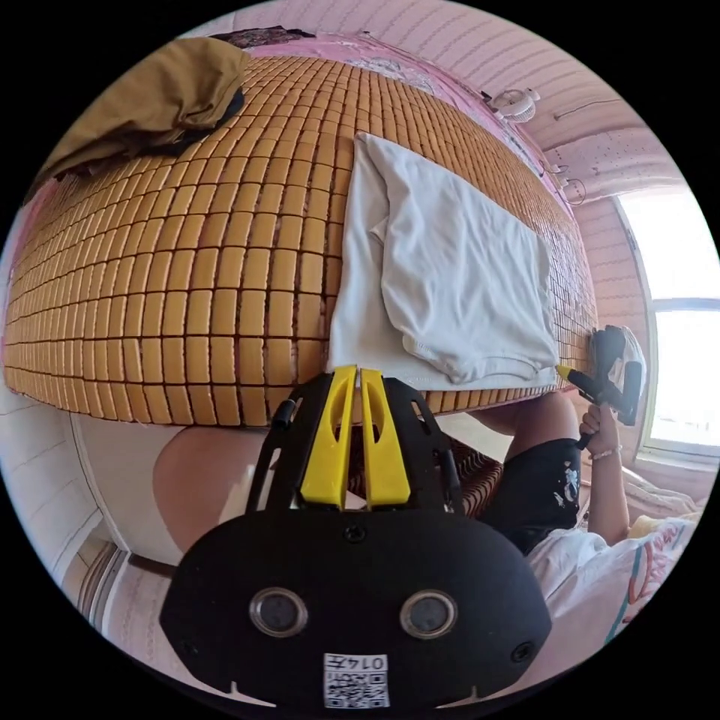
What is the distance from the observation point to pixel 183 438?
0.513ft

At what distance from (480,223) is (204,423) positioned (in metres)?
0.477

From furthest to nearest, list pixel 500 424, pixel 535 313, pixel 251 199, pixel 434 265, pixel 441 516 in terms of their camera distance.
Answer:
pixel 500 424
pixel 535 313
pixel 434 265
pixel 251 199
pixel 441 516

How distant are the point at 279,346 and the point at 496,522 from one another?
18.14 inches

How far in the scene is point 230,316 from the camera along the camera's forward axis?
6.39 inches

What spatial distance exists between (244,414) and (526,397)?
46.8cm

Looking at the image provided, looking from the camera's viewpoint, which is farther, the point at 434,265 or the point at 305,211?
the point at 434,265

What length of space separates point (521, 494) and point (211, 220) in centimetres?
63.1

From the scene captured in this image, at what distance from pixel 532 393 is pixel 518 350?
0.122m

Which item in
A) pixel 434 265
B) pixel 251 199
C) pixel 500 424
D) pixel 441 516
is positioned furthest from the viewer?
pixel 500 424

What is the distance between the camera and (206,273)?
152mm

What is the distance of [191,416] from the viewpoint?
0.159 m

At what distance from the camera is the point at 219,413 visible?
0.168 m

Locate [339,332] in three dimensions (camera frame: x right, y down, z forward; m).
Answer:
(-0.021, -0.033, 0.193)

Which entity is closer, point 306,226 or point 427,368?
point 306,226

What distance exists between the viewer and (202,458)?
0.160 m

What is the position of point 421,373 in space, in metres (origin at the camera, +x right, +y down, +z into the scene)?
(0.068, 0.007, 0.235)

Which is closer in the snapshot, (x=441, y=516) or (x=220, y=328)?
(x=441, y=516)

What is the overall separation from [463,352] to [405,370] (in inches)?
3.74

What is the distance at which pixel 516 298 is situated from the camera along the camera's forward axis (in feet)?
1.025

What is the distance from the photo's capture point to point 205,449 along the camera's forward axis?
0.534ft

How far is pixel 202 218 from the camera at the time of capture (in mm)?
144

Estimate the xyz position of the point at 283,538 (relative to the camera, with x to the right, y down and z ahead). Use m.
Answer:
(-0.021, 0.045, 0.043)
